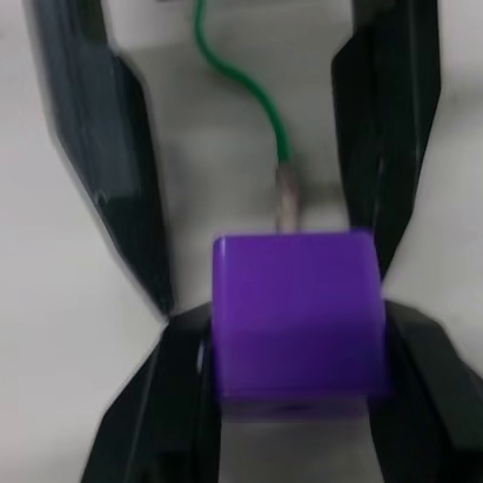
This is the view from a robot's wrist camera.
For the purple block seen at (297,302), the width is 1.1 inches.
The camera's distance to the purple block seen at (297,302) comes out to 2.9 inches.
